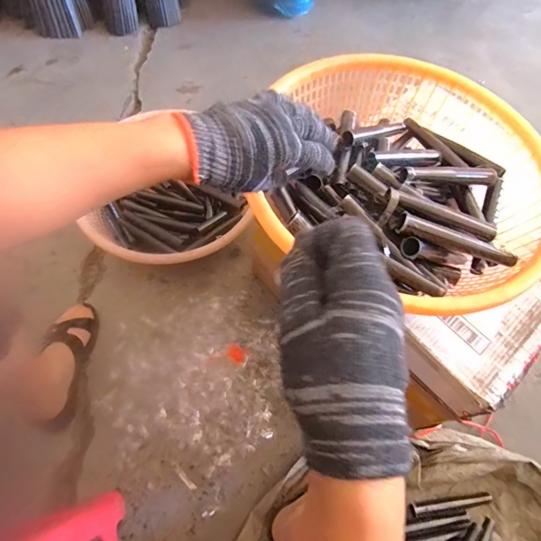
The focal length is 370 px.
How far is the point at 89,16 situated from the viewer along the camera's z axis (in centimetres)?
115.9

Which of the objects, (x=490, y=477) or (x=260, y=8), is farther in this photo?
(x=260, y=8)

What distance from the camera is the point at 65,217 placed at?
0.854ft

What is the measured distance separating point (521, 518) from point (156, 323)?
2.502ft

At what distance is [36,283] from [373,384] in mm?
837

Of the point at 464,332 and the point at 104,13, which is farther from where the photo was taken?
the point at 104,13

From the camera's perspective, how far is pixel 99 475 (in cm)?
63.9

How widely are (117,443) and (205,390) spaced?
0.603 ft

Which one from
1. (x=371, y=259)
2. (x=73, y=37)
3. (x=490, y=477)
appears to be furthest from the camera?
(x=73, y=37)

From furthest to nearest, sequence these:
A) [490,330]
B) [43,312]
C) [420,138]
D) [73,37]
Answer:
1. [73,37]
2. [43,312]
3. [420,138]
4. [490,330]

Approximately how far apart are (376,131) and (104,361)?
65.5cm

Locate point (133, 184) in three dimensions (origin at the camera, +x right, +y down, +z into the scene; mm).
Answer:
(-102, -64, 272)

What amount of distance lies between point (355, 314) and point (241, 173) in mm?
180

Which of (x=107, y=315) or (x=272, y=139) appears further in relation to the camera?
(x=107, y=315)

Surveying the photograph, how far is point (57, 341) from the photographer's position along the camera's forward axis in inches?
27.22

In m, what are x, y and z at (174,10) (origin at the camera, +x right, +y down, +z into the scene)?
(-0.315, -0.855, 1.202)

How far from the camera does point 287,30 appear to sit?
1268 mm

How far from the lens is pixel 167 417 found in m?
0.65

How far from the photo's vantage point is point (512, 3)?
1.35m

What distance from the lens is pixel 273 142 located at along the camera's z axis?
30.7 centimetres

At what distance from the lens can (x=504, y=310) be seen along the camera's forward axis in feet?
1.68

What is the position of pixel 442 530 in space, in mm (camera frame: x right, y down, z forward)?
(295, 444, 625)

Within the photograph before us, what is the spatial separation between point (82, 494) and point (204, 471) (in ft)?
0.68
